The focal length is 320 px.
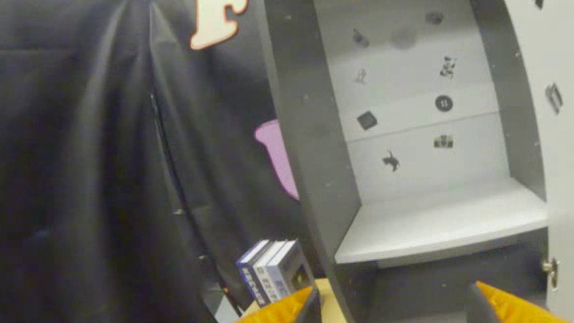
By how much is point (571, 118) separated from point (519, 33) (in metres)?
0.171

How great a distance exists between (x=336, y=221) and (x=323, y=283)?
1.681 ft

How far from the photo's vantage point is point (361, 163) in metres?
0.701

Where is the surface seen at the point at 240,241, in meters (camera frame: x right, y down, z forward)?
(-0.166, 0.297, 1.041)

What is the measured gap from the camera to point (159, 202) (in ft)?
3.344

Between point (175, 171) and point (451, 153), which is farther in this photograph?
point (175, 171)

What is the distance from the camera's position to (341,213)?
0.558 m

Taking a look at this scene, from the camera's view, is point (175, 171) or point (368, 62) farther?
point (175, 171)

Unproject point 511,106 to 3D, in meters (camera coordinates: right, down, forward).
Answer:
(0.399, -0.121, 0.475)

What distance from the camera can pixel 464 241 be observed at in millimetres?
394

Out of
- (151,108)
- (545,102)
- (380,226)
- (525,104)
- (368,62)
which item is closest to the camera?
(545,102)

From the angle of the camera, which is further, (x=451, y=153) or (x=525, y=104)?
(x=451, y=153)

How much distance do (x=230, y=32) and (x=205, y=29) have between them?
0.106 m

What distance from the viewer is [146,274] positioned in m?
0.916

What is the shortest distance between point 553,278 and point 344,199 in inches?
15.77

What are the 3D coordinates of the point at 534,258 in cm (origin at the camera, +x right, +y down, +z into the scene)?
(48.8, 23.8, 49.0)

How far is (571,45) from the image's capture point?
20.4cm

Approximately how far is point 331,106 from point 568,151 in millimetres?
468

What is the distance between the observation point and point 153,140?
3.386ft

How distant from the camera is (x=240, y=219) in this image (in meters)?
1.026

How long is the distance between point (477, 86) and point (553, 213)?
38.4cm

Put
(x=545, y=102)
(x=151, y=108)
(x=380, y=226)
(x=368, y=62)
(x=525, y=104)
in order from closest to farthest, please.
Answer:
(x=545, y=102), (x=525, y=104), (x=380, y=226), (x=368, y=62), (x=151, y=108)

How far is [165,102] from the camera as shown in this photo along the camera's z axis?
1.040m
